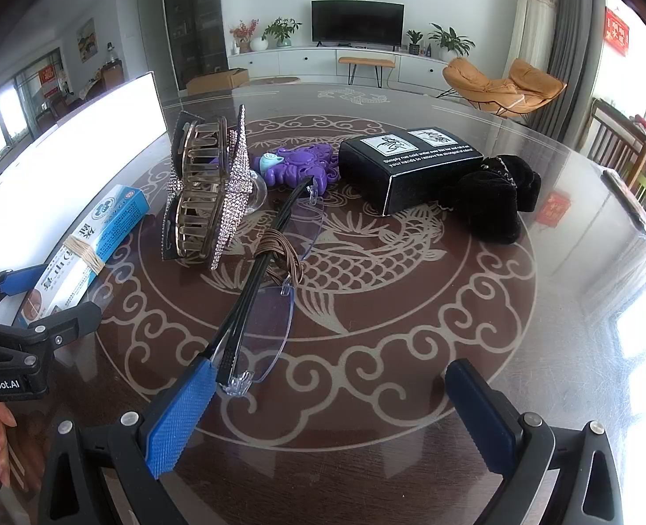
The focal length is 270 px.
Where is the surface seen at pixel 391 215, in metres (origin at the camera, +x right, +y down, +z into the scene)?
(0.050, -0.036, 0.197)

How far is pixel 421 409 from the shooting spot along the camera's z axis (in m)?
0.109

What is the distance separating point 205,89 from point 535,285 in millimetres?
3262

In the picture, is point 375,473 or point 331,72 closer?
point 375,473

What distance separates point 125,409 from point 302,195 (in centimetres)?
19.4

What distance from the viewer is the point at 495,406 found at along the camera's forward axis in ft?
0.227

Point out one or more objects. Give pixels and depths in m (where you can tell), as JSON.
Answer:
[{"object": "purple toy", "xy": [303, 165], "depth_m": 0.204}, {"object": "black velvet pouch", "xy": [492, 195], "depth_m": 0.160}, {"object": "rimless glasses", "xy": [276, 288]}, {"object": "black box", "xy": [409, 169], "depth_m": 0.172}, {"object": "red packet", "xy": [554, 209], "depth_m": 0.218}, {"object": "brown hair tie", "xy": [281, 248]}]

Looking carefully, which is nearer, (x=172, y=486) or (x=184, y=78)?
(x=172, y=486)

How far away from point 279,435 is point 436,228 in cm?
16.9

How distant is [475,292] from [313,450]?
0.428 ft

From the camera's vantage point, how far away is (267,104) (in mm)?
390

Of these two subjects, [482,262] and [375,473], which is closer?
[375,473]

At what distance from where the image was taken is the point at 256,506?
81 millimetres

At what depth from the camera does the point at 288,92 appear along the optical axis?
0.440m

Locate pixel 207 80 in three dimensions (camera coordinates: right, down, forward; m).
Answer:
(-1.253, -2.003, 2.275)

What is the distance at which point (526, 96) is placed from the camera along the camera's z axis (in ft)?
3.868

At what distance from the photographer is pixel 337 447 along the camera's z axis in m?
0.100

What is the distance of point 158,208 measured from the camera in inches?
8.48
